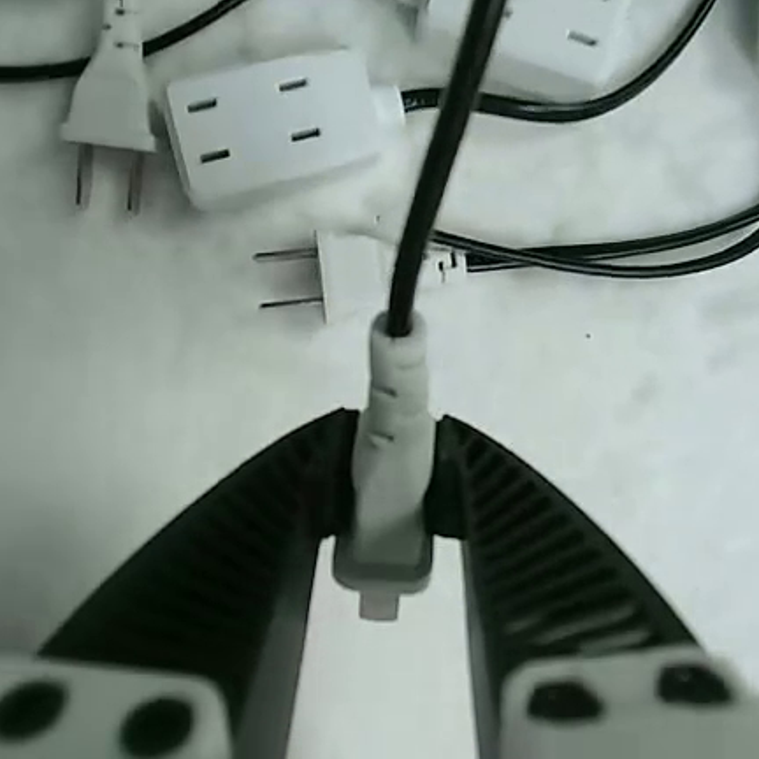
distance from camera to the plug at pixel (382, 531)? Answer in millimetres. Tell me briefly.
In this image, the depth of the plug at pixel (382, 531) is roughly 124 mm.

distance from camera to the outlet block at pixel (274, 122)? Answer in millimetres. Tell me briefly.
In this image, the depth of the outlet block at pixel (274, 122) is roughly 187 mm.

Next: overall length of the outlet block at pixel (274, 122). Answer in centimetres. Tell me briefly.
The real-world length of the outlet block at pixel (274, 122) comes to approximately 5.6 cm.

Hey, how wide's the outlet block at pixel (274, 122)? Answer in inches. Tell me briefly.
Edge to edge, the outlet block at pixel (274, 122) spans 1.2 in.

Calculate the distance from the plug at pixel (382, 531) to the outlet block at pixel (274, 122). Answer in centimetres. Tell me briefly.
From the plug at pixel (382, 531) to the outlet block at pixel (274, 122) it is 10.5 cm.

